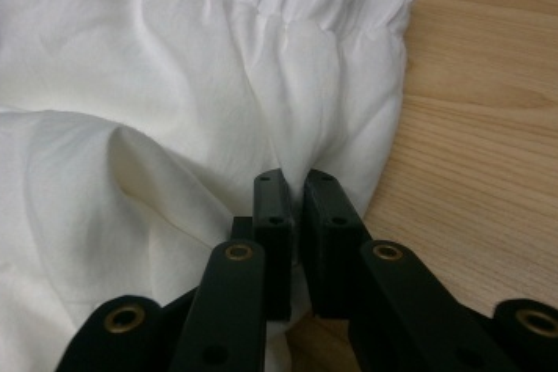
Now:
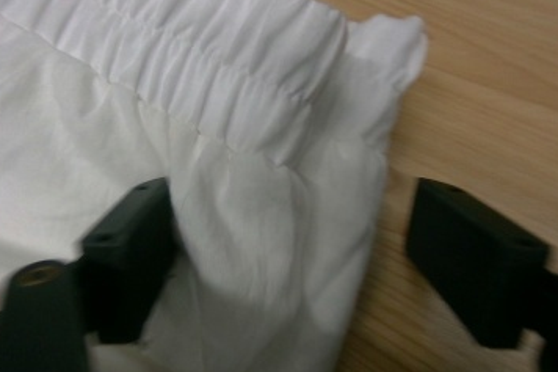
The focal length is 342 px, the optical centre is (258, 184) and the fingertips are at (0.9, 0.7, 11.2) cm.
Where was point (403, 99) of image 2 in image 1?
[413, 7]
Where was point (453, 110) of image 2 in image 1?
[451, 19]
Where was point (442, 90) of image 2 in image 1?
[442, 8]
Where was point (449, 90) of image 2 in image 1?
[446, 7]
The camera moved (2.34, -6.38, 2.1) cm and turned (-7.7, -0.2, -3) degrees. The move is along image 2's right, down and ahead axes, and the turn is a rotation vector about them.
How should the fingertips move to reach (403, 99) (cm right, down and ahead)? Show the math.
Same point in image 1: (413, 7)
Lens distortion: small
Without the rotation = (413, 7) rotated by (7.7, 0.2, 3) degrees = (439, -47)
Shift in y = -47 - 99 = -146 px
Pixels from centre = -47 - 184 = -231 px
Depth = (focal length × move down - pixels from centre × move ahead) / shift = (342 × (-6.38) - (-231) × 2.1) / (-146) = (-2181.96 - (-485.1)) / (-146) = -1696.86 / (-146) = 11.6 cm
Right of the camera = (x - centre x) × depth / focal length = (403 - 258) × 11.6 / 342 = 4.9 cm
Down from the camera = (y - centre y) × depth / focal length = (99 - 184) × 11.6 / 342 = -2.9 cm
Offset = (right, down, depth) - fingertips = (4.9, -2.9, 11.6) - (0.9, 0.7, 11.2) = (4.0, -3.6, 0.4) cm
Is that point where the fingertips would close? no
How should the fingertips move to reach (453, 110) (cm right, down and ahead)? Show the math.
Same point in image 1: (451, 19)
Lens distortion: small
Without the rotation = (451, 19) rotated by (7.7, 0.2, 3) degrees = (478, -31)
Shift in y = -31 - 110 = -141 px
Pixels from centre = -31 - 184 = -215 px
Depth = (focal length × move down - pixels from centre × move ahead) / shift = (342 × (-6.38) - (-215) × 2.1) / (-141) = (-2181.96 - (-451.5)) / (-141) = -1730.46 / (-141) = 12.3 cm
Right of the camera = (x - centre x) × depth / focal length = (453 - 258) × 12.3 / 342 = 7.0 cm
Down from the camera = (y - centre y) × depth / focal length = (110 - 184) × 12.3 / 342 = -2.7 cm
Offset = (right, down, depth) - fingertips = (7.0, -2.7, 12.3) - (0.9, 0.7, 11.2) = (6.1, -3.4, 1.1) cm
Is that point where the fingertips would close? no
